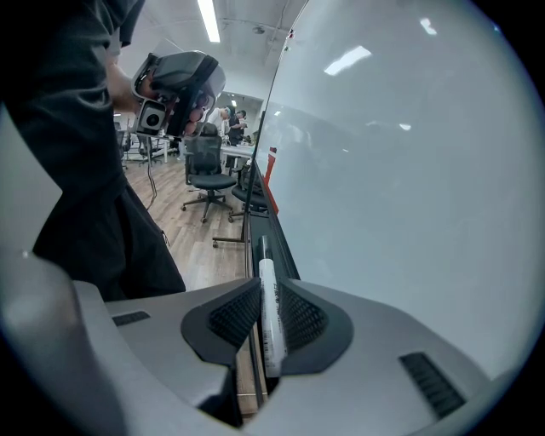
| nearer to lens (the spot at pixel (234,212) / the spot at pixel (302,117)) | The spot at pixel (302,117) |
| nearer item, the spot at pixel (354,225) vs the spot at pixel (315,159) | The spot at pixel (354,225) |
| distance from the spot at pixel (354,225) to the spot at pixel (355,279) | 4 cm |
| farther from camera (the spot at pixel (355,279) vs the spot at pixel (321,210)) | The spot at pixel (321,210) |
| the spot at pixel (324,290) ↔ the spot at pixel (321,210) distance | 7 cm |
| camera range to the spot at pixel (324,290) | 8 cm |
| the spot at pixel (234,212) distance from the spot at pixel (315,159) | 160 cm |
